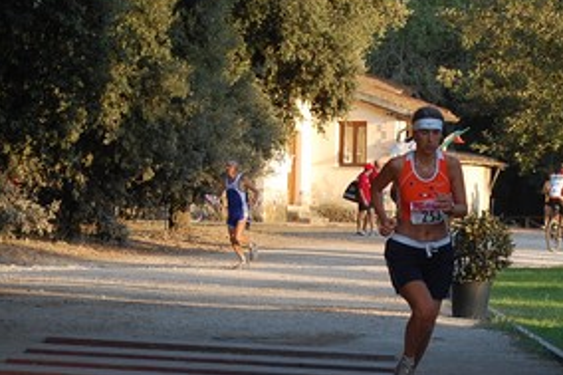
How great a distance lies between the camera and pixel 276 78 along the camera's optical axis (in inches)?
1684

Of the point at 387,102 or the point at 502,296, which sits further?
the point at 387,102

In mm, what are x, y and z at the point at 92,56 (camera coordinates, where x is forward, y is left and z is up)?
(23991, 2256, 1558)

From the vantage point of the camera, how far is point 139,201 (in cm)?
4101

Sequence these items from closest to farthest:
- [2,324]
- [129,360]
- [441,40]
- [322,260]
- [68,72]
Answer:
[129,360] → [2,324] → [68,72] → [322,260] → [441,40]

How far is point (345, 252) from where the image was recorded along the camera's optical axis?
42.3 metres

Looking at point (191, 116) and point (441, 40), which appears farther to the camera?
point (441, 40)

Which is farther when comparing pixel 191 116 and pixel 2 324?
pixel 191 116

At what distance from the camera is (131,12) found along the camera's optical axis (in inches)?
1292

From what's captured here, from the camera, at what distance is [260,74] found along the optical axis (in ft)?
140

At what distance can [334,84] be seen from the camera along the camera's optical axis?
138ft

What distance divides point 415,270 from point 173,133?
24347 millimetres

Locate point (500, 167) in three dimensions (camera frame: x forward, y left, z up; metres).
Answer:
(69.19, -7.62, 0.70)

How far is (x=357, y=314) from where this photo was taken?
22.6 meters

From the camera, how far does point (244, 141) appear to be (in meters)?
43.4

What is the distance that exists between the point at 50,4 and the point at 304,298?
6181 millimetres

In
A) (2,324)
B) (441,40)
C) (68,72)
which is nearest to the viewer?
(2,324)

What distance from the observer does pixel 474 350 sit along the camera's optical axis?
18299 millimetres

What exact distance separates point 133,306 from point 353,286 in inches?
248

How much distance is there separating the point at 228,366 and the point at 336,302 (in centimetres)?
919

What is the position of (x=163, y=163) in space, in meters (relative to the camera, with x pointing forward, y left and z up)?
(38.69, 2.28, 0.46)

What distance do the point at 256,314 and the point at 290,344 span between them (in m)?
3.95

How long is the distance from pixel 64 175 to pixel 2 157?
4052 mm
